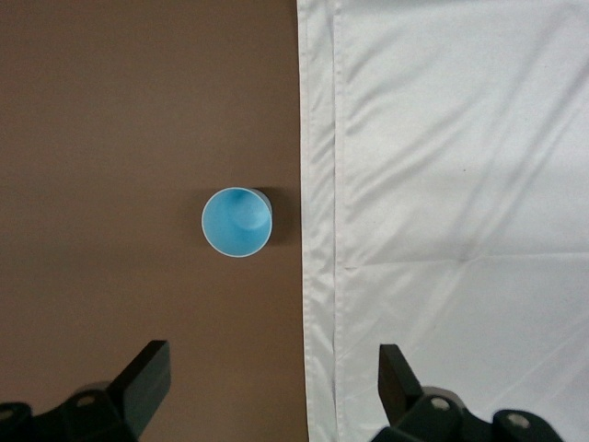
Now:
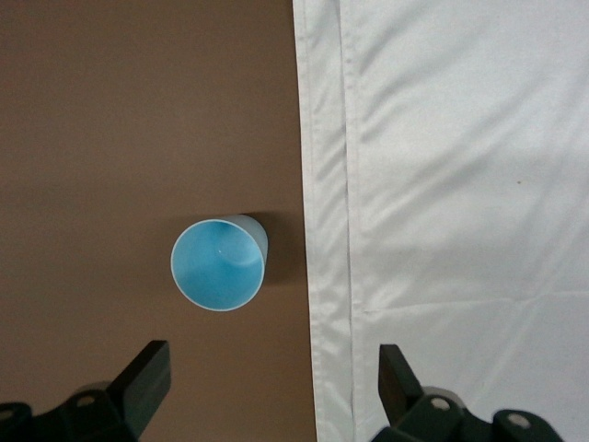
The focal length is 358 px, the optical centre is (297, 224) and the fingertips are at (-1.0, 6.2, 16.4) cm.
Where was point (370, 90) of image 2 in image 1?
[354, 96]
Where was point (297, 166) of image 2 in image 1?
[297, 151]
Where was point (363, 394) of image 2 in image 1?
[343, 334]
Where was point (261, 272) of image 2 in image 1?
[267, 231]
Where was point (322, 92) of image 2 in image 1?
[318, 96]
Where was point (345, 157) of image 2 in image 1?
[334, 146]
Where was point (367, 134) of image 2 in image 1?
[351, 129]
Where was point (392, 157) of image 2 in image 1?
[370, 148]
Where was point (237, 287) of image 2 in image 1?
[249, 242]
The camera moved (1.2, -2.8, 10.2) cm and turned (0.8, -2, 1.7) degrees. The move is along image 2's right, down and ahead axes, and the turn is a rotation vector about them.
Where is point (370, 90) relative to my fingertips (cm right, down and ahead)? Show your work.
Match in image 1: (354, 96)
Lens distortion: small
Without the rotation = (354, 96) rotated by (-0.8, 2, -1.7) degrees = (363, 99)
Shift in y = 99 - 90 = 9 px, too small to triangulate
Depth ~ 32.4 cm
Right of the camera = (x - centre x) * depth / focal length = (370 - 297) * 32.4 / 358 = 6.6 cm
Down from the camera = (y - centre y) * depth / focal length = (90 - 224) * 32.4 / 358 = -12.1 cm
From the fingertips = (right, down, depth) - fingertips = (6.6, -12.1, 32.4) - (-1.0, 6.2, 16.4) = (7.6, -18.3, 16.0) cm
Between the fingers? no
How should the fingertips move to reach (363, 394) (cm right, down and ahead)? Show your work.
Match in image 1: (343, 334)
Lens distortion: small
Without the rotation = (343, 334) rotated by (-0.8, 2, -1.7) degrees = (359, 338)
Shift in y = 338 - 394 = -56 px
Pixels from centre = 338 - 224 = 114 px
Depth = (focal length * move down - pixels from centre * move ahead) / shift = (358 * (-2.8) - 114 * 10.2) / (-56) = (-1002.4 - 1162.8) / (-56) = -2165.2 / (-56) = 38.7 cm
Right of the camera = (x - centre x) * depth / focal length = (363 - 297) * 38.7 / 358 = 7.1 cm
Down from the camera = (y - centre y) * depth / focal length = (394 - 224) * 38.7 / 358 = 18.4 cm
From the fingertips = (right, down, depth) - fingertips = (7.1, 18.4, 38.7) - (-1.0, 6.2, 16.4) = (8.1, 12.2, 22.3) cm
Between the fingers? no
